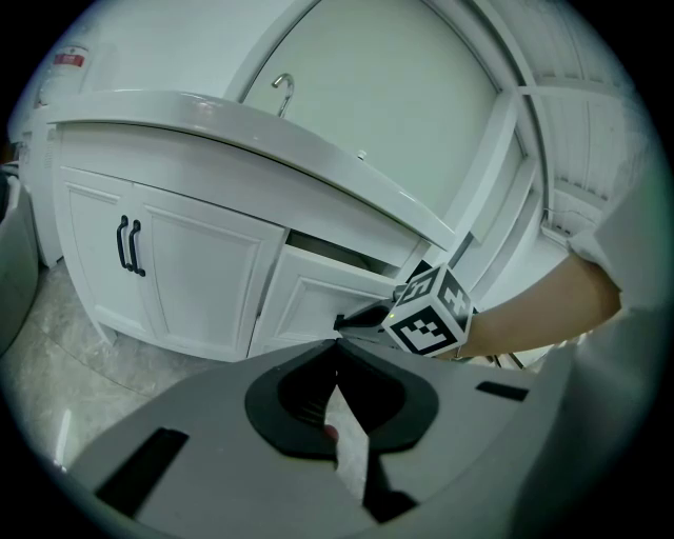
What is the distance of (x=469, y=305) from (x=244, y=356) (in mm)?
566

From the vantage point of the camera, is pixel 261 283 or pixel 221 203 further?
pixel 261 283

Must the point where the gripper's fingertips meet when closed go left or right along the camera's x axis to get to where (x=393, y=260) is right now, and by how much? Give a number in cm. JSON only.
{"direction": "right", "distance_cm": 12.9}

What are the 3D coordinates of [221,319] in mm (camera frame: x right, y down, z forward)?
(-270, 128, 325)

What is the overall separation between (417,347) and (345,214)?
227mm

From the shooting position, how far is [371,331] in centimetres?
22.7

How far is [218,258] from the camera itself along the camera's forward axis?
250 millimetres

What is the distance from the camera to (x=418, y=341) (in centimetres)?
14.6

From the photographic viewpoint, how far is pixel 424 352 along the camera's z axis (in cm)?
14.5

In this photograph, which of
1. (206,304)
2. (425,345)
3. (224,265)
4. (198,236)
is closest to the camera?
(425,345)

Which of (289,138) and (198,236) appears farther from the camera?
(198,236)

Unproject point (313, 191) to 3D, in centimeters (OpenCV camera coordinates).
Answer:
(-3.3, -11.8, 23.5)

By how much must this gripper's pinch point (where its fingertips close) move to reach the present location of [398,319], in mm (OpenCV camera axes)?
(58, 1, 41)

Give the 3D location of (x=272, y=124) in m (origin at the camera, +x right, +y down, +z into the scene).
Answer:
(-0.073, -0.167, 0.143)

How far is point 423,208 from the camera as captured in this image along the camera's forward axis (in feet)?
0.857

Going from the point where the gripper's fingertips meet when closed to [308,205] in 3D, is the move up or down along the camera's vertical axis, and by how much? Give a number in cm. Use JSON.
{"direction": "up", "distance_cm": 15.1}

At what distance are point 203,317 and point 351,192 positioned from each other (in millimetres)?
420

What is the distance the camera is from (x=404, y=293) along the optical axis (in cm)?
18.0

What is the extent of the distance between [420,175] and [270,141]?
106.6 centimetres

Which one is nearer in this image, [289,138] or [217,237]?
[289,138]

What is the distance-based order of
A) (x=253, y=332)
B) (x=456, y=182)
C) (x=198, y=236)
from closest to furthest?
(x=198, y=236)
(x=253, y=332)
(x=456, y=182)

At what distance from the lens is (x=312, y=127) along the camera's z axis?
0.613 metres

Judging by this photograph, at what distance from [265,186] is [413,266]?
37.2cm

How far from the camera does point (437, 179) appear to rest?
0.921 meters

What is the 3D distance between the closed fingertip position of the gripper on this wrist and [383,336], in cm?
12.5

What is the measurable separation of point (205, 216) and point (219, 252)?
6.7cm

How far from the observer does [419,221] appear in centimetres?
27.3
